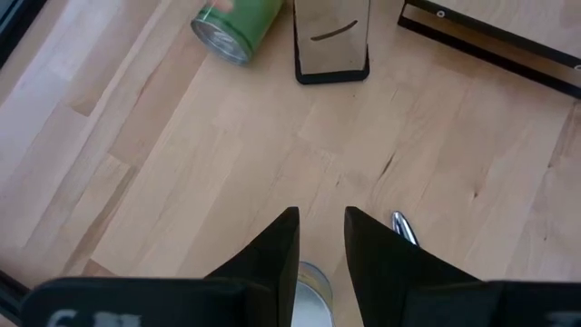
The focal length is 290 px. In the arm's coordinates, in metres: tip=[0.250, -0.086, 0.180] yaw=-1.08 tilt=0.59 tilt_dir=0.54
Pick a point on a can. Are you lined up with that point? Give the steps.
Can: pixel (231, 24)
Where the gripper would land: (310, 230)
Gap right in the image: about -0.074 m
Gap up in the image: about 0.190 m
Image right, in the arm's axes = (cos(yaw), sin(yaw)) = (cos(-1.08), sin(-1.08)) = (0.471, -0.882)
Image up, in the arm's axes = (-sin(yaw), cos(yaw)) = (0.882, 0.471)
Move = gap right * image right + gap up * image up = -0.074 * (0.471, -0.882) + 0.190 * (0.882, 0.471) = (0.133, 0.155) m
Goal = tip + move = (0.250, -0.086) + (0.133, 0.155) = (0.383, 0.069) m
Length of the move = sqrt(0.133^2 + 0.155^2) = 0.204 m
Lined up (within 0.02 m)? 0.204 >= 0.02, so no
